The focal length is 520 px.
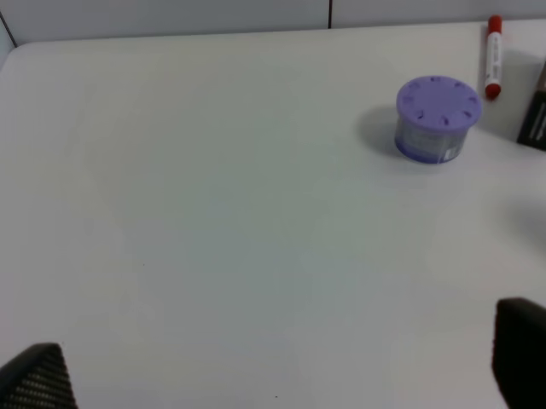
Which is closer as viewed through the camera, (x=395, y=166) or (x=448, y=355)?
(x=448, y=355)

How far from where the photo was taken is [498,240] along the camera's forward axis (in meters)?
0.43

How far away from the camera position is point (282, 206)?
0.46 metres

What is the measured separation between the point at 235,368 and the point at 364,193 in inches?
7.70

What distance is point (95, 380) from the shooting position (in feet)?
1.19

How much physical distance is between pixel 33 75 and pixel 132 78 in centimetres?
11.4

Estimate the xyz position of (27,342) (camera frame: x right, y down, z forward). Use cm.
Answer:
(-17.8, 10.4, 38.3)

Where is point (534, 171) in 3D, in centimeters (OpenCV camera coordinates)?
(24.3, -2.7, 48.5)

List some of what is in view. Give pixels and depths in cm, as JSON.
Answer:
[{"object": "carton", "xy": [536, 118], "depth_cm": 48.2}]

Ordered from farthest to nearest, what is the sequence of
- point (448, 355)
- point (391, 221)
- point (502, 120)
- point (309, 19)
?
1. point (309, 19)
2. point (502, 120)
3. point (391, 221)
4. point (448, 355)

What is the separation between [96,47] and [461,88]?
1.381 feet

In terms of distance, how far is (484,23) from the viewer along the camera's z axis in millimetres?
647

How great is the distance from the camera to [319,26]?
2.121 ft

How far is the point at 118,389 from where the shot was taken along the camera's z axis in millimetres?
359

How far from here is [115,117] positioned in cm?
54.6

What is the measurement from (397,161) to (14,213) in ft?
1.16

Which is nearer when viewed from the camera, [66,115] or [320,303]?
[320,303]

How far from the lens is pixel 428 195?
46.7 cm
